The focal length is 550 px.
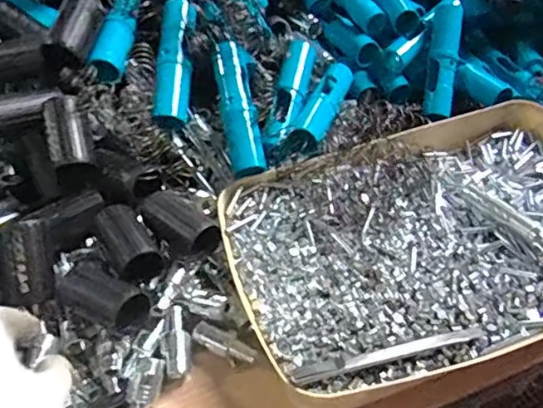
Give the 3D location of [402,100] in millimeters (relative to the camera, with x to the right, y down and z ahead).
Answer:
(145, -114, 582)

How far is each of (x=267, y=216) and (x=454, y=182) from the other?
18.2 cm

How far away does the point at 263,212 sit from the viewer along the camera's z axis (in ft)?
1.57

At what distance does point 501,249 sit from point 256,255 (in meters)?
0.20

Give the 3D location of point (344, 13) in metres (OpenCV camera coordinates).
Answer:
(0.082, -0.208, 0.592)

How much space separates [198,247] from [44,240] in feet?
0.37

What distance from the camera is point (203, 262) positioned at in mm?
459

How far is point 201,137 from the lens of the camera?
51.6 centimetres

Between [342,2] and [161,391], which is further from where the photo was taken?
[342,2]

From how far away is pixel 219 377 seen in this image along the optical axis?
42.2 centimetres

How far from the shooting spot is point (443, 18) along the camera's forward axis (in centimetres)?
56.2

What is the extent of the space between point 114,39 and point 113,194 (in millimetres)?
153

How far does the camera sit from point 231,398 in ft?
1.35

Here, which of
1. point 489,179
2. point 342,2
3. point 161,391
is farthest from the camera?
point 342,2

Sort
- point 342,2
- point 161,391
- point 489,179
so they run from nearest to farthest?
point 161,391 < point 489,179 < point 342,2

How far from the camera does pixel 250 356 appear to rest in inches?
16.58

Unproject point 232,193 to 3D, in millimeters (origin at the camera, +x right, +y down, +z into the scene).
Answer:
(-31, -10, 491)

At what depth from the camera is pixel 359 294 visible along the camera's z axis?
41.1cm

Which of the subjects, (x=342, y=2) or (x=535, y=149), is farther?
(x=342, y=2)

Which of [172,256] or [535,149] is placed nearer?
[172,256]

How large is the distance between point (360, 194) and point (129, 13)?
27.0cm

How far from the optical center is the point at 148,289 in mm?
443

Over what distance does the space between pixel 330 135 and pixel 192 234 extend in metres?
0.15
